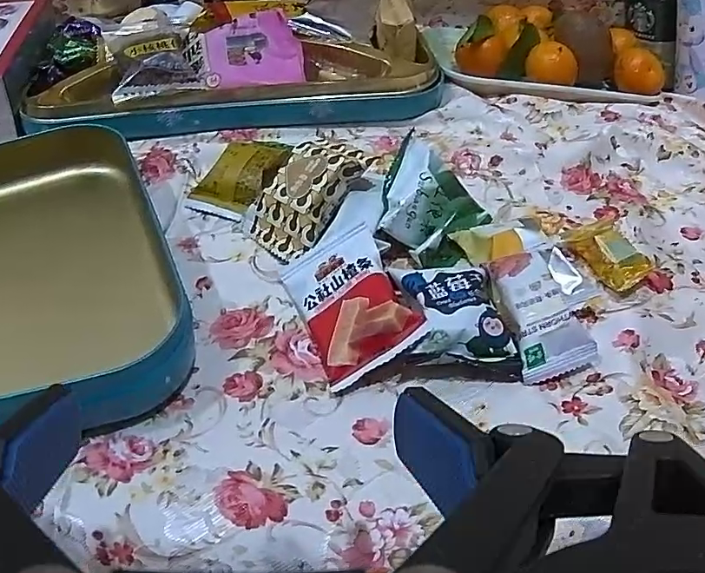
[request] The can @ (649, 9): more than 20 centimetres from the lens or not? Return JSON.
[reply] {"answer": true}
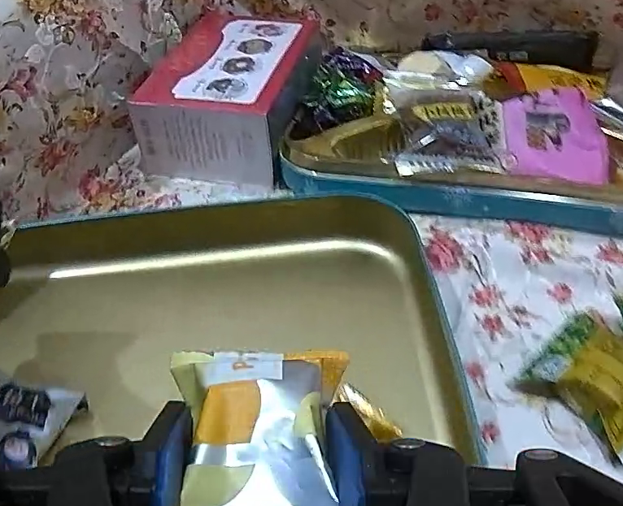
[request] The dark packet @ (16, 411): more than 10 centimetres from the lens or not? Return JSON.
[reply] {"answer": true}
